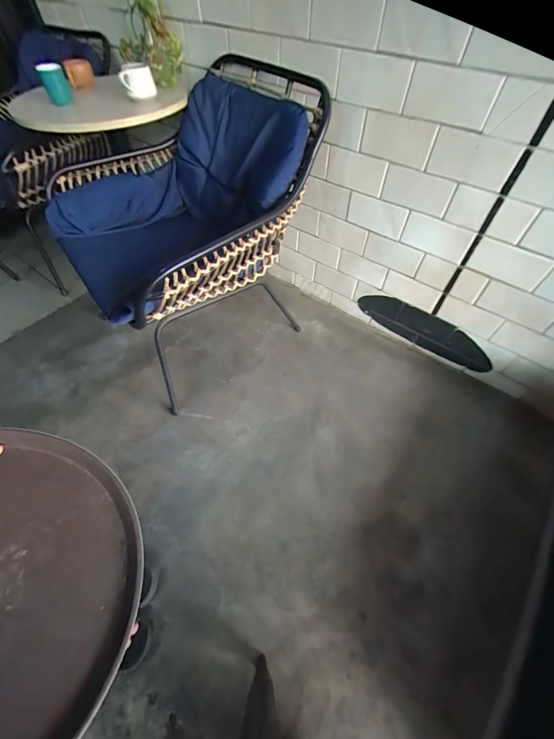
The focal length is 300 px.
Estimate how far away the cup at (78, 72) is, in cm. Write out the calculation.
Opposite edges: (65, 74), (94, 74)
Actual size ≈ 8.4 cm
Size in the image = 94 − 65 = 29 px
Distance from the camera = focal length × actual size ÷ size in the image = 300 × 8.4 ÷ 29 = 86.9 cm
